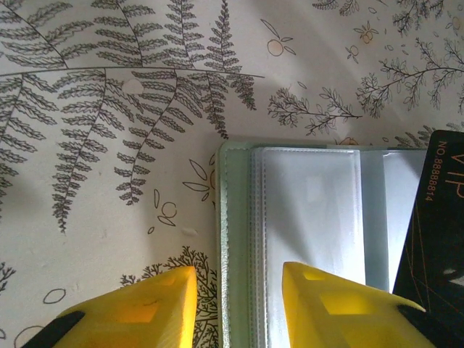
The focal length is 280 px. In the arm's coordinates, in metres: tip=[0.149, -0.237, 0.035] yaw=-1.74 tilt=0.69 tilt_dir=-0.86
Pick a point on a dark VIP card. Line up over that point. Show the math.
Dark VIP card: pixel (431, 272)
Where the gripper would land: (220, 266)
Gap right in the image ≈ 0.081 m
Gap up in the image ≈ -0.006 m
Image right, in the arm's axes = (cos(yaw), sin(yaw)) = (cos(-1.74), sin(-1.74)) = (-0.168, -0.986)
Image up, in the arm's axes = (-sin(yaw), cos(yaw)) = (0.986, -0.168)
Move = gap right × image right + gap up × image up = 0.081 × (-0.168, -0.986) + (-0.006) × (0.986, -0.168) = (-0.020, -0.079) m
Goal = tip + move = (0.149, -0.237) + (-0.020, -0.079) = (0.129, -0.316) m
Distance to move = √((-0.020)² + (-0.079)²) = 0.081 m
Lined up before the move (within 0.02 m)? 0.081 ≥ 0.02, so no
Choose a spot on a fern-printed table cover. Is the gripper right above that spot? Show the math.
Fern-printed table cover: pixel (125, 92)
Where the gripper would land: (220, 266)
Gap right in the image ≈ -0.034 m
Gap up in the image ≈ 0.065 m
Image right, in the arm's axes = (cos(yaw), sin(yaw)) = (cos(-1.74), sin(-1.74)) = (-0.168, -0.986)
Image up, in the arm's axes = (-sin(yaw), cos(yaw)) = (0.986, -0.168)
Move = gap right × image right + gap up × image up = -0.034 × (-0.168, -0.986) + 0.065 × (0.986, -0.168) = (0.070, 0.023) m
Goal = tip + move = (0.149, -0.237) + (0.070, 0.023) = (0.219, -0.214) m
Distance to move = √(0.070² + 0.023²) = 0.074 m
Lined up (within 0.02 m)? 0.074 ≥ 0.02, so no
